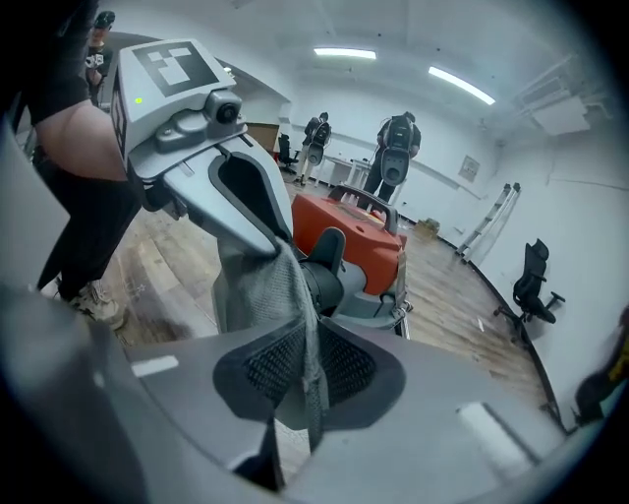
Comparing the surface at column 317, row 110 with the black inlet at column 329, row 282, the nearer to the camera is the black inlet at column 329, row 282.
From the look of it, the surface at column 429, row 225 is 10.7 feet from the camera.
Looking at the surface at column 454, row 251 and the surface at column 188, row 288, what sits nearer the lens is the surface at column 188, row 288.
Measured from the camera, the farther of the surface at column 417, row 217 and the surface at column 259, row 273 is the surface at column 417, row 217.
